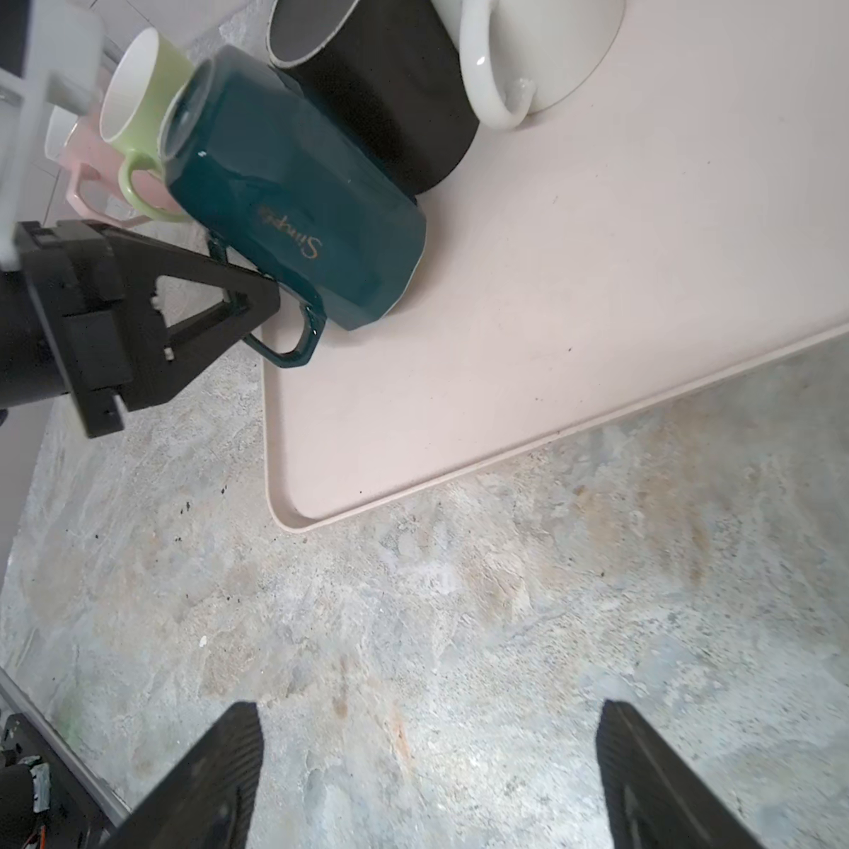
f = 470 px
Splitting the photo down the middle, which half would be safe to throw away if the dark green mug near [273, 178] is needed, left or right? right
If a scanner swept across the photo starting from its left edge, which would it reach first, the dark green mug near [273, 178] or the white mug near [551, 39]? the dark green mug
